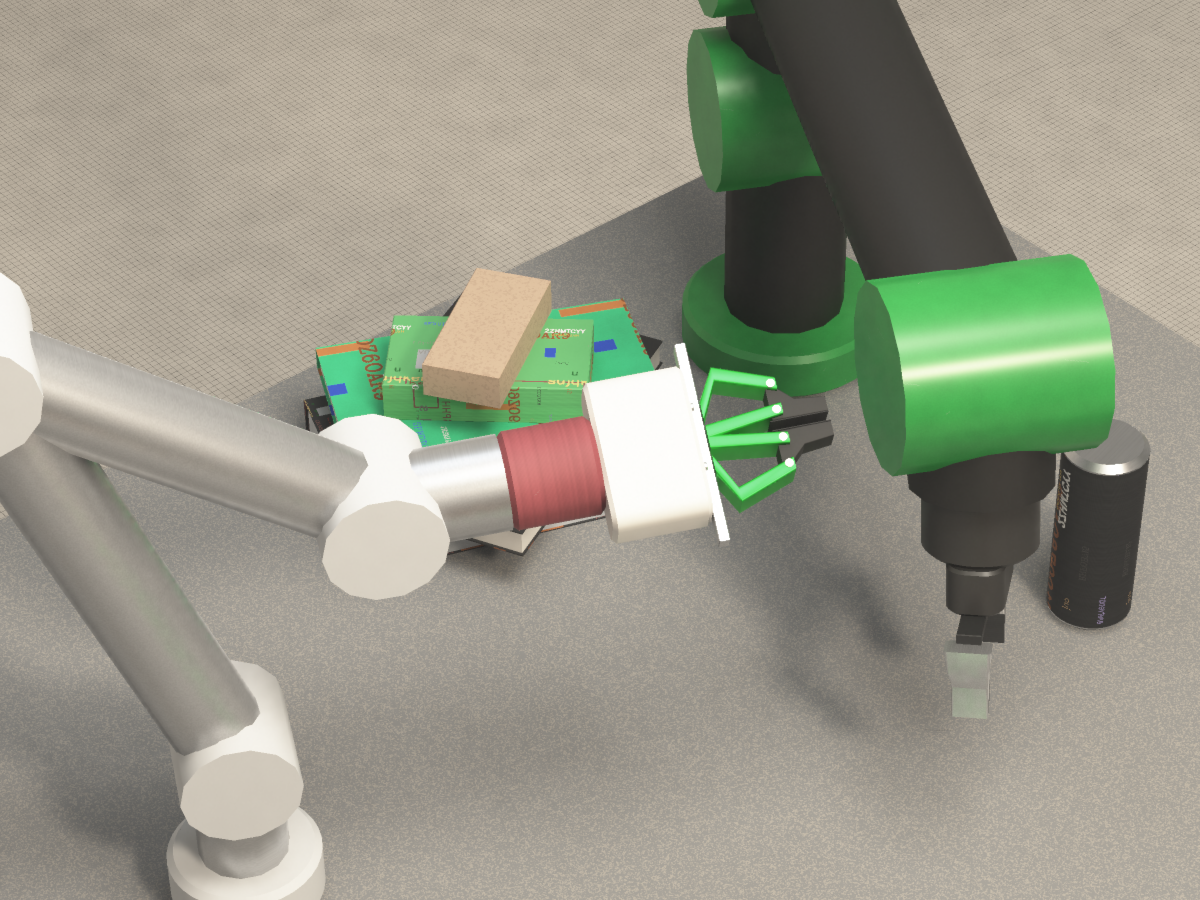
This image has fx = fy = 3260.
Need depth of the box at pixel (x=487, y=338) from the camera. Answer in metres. 2.07 m
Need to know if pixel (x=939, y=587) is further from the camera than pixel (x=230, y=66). No
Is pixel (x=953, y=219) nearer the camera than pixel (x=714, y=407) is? Yes
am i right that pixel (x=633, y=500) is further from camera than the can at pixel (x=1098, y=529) No
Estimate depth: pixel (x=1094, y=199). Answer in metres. 3.95 m
